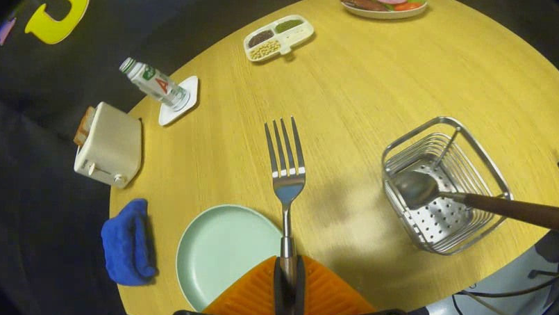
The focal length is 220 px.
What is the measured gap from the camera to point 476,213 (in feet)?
0.53

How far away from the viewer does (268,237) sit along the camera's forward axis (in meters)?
0.26

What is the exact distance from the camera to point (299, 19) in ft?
1.55

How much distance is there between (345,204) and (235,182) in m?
0.17

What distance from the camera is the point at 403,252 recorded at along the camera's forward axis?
0.18 meters

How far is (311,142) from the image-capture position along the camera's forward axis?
12.04 inches

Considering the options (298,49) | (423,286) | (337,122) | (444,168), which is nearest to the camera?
(423,286)

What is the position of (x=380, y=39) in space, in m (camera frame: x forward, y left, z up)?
(0.334, -0.187, 0.259)

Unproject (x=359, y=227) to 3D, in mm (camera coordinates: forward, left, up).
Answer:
(223, -87, -88)

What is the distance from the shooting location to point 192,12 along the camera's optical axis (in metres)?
0.46

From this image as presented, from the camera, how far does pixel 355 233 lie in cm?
22.1

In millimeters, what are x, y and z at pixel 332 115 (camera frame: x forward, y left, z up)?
(311, -75, 70)

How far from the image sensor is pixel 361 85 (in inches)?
12.18

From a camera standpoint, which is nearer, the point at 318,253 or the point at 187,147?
the point at 318,253

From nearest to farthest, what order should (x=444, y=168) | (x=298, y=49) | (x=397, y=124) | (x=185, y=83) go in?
(x=444, y=168)
(x=397, y=124)
(x=298, y=49)
(x=185, y=83)

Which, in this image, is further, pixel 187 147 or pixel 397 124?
pixel 187 147

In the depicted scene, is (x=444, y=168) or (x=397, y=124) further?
(x=397, y=124)

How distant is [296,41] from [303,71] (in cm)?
11.1

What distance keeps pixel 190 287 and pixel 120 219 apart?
0.629 ft

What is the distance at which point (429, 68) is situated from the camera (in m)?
0.26

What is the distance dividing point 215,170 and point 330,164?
19.4 cm

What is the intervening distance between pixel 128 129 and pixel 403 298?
0.68 m

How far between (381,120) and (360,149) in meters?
0.06
